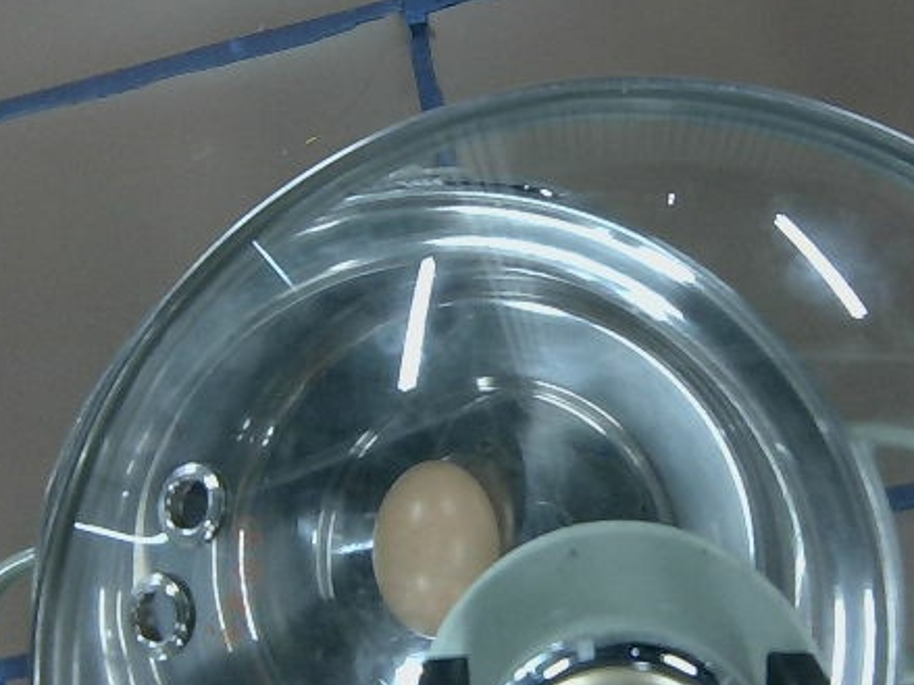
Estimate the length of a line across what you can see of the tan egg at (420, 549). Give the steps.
Actual size ≈ 4.3 cm
Opposite edges: (383, 595), (477, 481)
Size in pixels = √((477 − 383)² + (595 − 481)²) = 148 px
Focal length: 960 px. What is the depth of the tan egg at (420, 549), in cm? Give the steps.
Depth = focal length × actual size / size in pixels = 960 × 4.3 / 148 = 27.9 cm
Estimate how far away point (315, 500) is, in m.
0.257
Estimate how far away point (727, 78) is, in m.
0.386
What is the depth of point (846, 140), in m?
0.203
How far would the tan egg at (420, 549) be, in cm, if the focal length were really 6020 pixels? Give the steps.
Depth = focal length × actual size / size in pixels = 6020 × 4.3 / 148 = 174.9 cm
